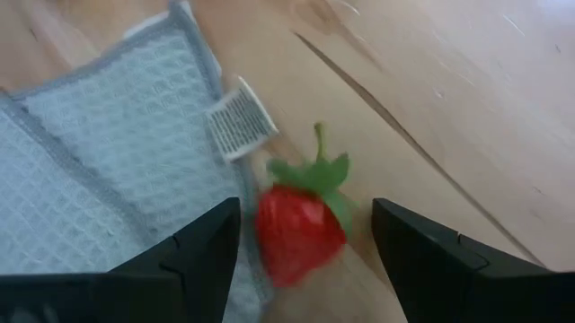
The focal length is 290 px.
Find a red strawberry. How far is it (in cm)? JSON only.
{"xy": [300, 231], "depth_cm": 8.9}
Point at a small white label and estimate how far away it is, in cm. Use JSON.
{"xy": [243, 126], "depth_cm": 11.3}
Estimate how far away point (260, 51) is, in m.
0.125
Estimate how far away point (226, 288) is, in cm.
8.6
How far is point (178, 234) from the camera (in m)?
0.072
